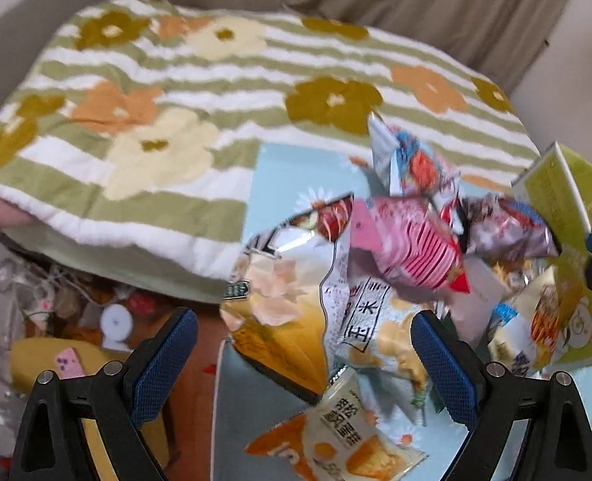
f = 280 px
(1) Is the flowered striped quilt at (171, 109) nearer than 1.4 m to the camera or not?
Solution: yes
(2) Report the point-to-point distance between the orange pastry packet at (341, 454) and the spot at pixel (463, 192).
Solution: around 0.362 m
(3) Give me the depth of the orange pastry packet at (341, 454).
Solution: around 0.148 m
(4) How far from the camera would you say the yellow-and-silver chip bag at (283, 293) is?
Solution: around 0.160 m
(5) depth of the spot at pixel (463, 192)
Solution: around 0.344 m
